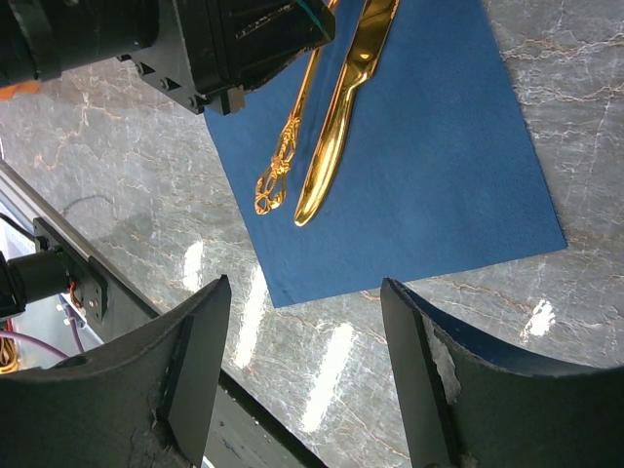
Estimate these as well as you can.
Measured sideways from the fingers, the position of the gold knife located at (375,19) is 0.037 m right.
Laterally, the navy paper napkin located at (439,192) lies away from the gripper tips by 0.071 m right.
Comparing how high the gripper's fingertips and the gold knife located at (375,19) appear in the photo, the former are lower.
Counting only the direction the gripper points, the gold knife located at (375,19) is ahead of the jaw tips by 0.133 m.
